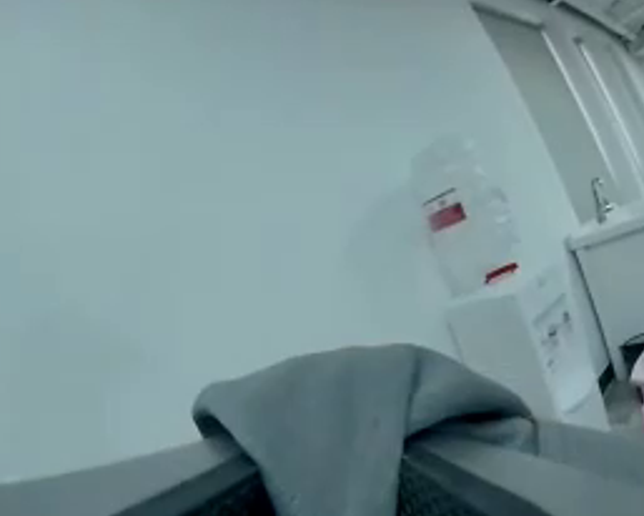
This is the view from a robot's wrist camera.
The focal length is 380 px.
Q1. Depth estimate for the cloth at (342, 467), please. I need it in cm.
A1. I'd say 8.5 cm.

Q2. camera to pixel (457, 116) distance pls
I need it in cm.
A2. The depth is 151.4 cm.

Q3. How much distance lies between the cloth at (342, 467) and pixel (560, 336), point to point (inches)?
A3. It's about 44.4 in.

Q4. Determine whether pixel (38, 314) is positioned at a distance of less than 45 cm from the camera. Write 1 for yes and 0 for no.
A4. 0

